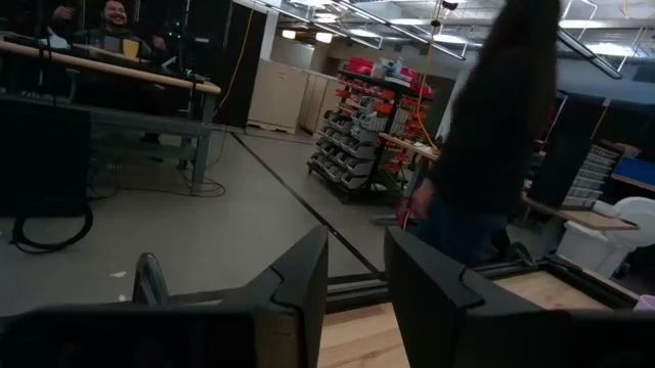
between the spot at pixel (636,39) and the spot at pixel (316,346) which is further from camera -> the spot at pixel (636,39)
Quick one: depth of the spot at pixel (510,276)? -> approx. 0.63 m
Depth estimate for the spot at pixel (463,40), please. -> approx. 4.75 m
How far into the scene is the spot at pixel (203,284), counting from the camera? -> approx. 1.69 m
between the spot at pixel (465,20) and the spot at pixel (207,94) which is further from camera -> the spot at pixel (465,20)
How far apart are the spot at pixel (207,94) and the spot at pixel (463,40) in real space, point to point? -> approx. 3.99 m
